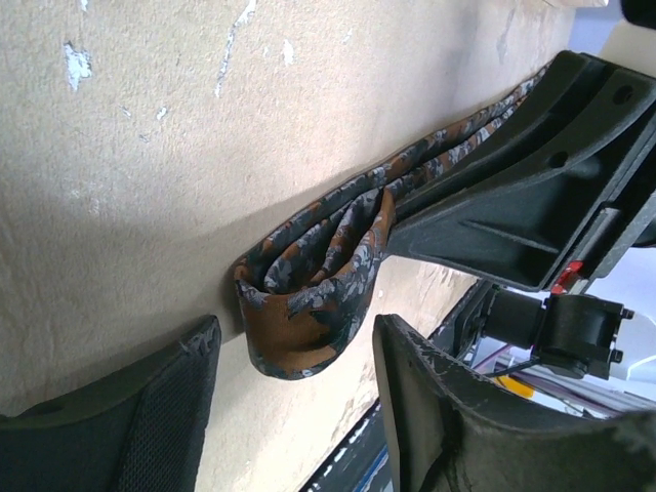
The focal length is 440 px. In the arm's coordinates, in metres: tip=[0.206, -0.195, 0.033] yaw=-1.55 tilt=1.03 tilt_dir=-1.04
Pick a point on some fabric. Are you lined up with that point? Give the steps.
Fabric: at (311, 251)
Spot straight below the gripper: (305, 324)
Gap right in the picture ≈ 0.025 m
Gap up in the picture ≈ 0.013 m
Picture right, in the arm's axes = (cos(yaw), sin(yaw)) = (cos(-1.55), sin(-1.55)) = (0.021, -1.000)
Picture up, in the arm's axes = (-sin(yaw), cos(yaw)) = (1.000, 0.021)
Move = gap right × picture right + gap up × picture up = 0.025 × (0.021, -1.000) + 0.013 × (1.000, 0.021) = (0.014, -0.025) m
Goal = tip + move = (0.206, -0.195) + (0.014, -0.025) = (0.220, -0.220) m
Distance to move = √(0.014² + (-0.025)²) = 0.029 m
Lined up (within 0.02 m)? 0.029 ≥ 0.02, so no
